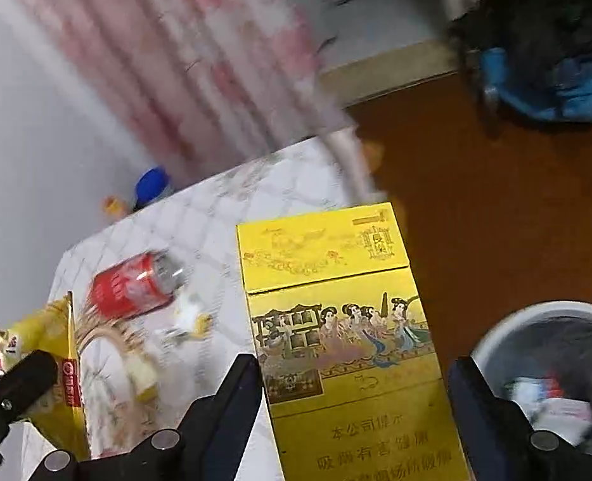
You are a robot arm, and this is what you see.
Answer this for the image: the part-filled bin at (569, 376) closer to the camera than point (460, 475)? No.
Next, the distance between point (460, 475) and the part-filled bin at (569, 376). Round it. 0.55 m.
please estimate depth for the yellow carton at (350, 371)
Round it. 0.11 m.
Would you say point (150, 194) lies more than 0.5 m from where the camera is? Yes.
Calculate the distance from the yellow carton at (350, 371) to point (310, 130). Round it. 1.15 m.
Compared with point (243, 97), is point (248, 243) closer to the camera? Yes.
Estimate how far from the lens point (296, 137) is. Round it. 1.20 m.
